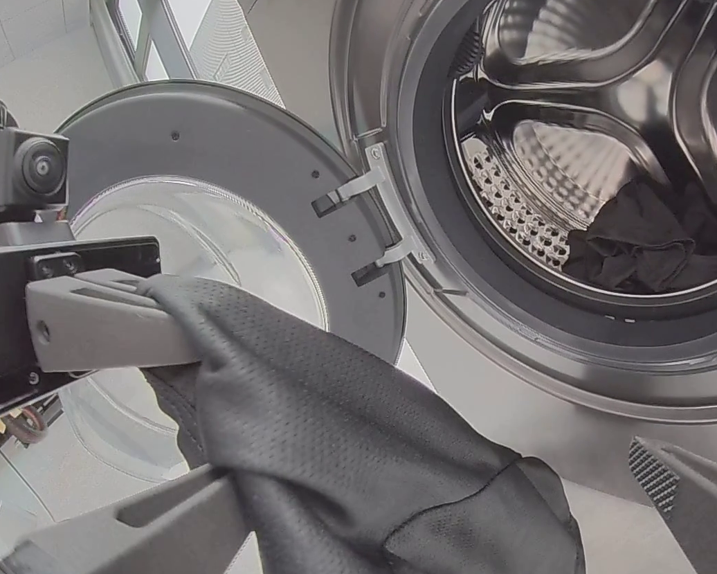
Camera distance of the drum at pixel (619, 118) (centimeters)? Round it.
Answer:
Roughly 35 centimeters.
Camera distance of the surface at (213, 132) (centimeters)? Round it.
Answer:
Roughly 30 centimeters.
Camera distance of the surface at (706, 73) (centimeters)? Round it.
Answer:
Roughly 23 centimeters.
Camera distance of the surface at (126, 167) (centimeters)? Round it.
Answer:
Roughly 30 centimeters.
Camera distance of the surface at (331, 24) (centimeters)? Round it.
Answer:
Roughly 26 centimeters.
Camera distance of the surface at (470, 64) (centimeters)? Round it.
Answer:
Roughly 26 centimeters.
